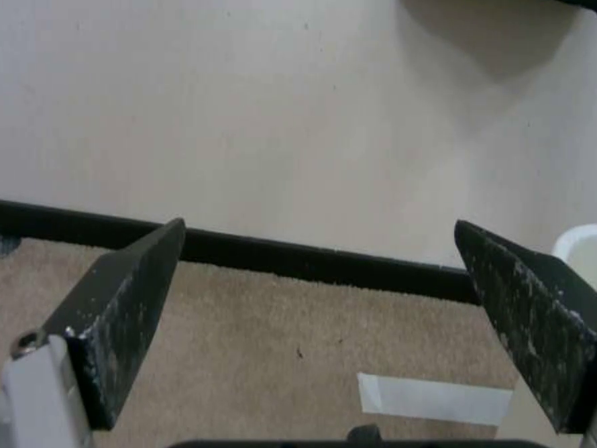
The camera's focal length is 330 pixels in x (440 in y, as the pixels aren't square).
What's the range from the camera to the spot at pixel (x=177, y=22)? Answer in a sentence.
Measured from the camera, the spot at pixel (x=177, y=22) is 0.457 m away.
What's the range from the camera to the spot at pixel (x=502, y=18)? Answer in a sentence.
Measured from the camera, the spot at pixel (x=502, y=18) is 0.451 m away.
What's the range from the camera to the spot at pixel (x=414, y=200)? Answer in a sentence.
Measured from the camera, the spot at pixel (x=414, y=200) is 0.548 m away.
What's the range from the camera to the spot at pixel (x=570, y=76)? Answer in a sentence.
Measured from the camera, the spot at pixel (x=570, y=76) is 0.477 m away.
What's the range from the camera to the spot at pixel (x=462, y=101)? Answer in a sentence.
Measured from the camera, the spot at pixel (x=462, y=101) is 0.491 m away.
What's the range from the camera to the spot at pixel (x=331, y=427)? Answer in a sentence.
Measured from the camera, the spot at pixel (x=331, y=427) is 0.408 m away.
